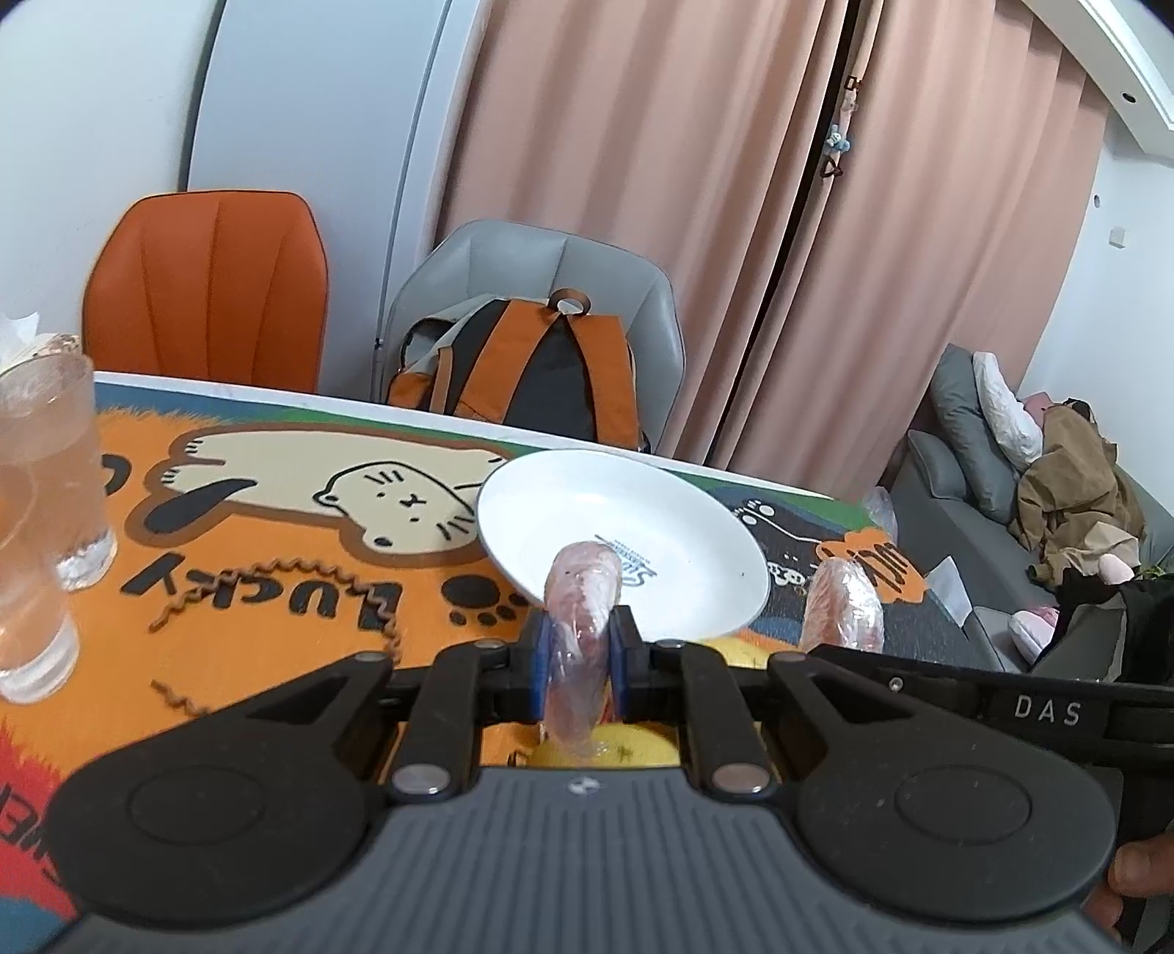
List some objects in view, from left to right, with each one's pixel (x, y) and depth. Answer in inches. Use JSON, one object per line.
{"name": "orange chair", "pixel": [224, 286], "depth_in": 31.5}
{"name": "gray chair", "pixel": [499, 258], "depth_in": 33.2}
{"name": "orange and black backpack", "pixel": [554, 366], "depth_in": 30.4}
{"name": "pink curtain", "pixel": [677, 134], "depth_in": 50.3}
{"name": "white plate", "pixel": [693, 571], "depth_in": 15.9}
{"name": "gray cushion", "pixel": [938, 465], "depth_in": 69.6}
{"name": "gray sofa", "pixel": [938, 519], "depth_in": 66.1}
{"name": "pink curtain", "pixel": [955, 213], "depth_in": 55.9}
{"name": "gray cushion", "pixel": [992, 479], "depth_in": 64.8}

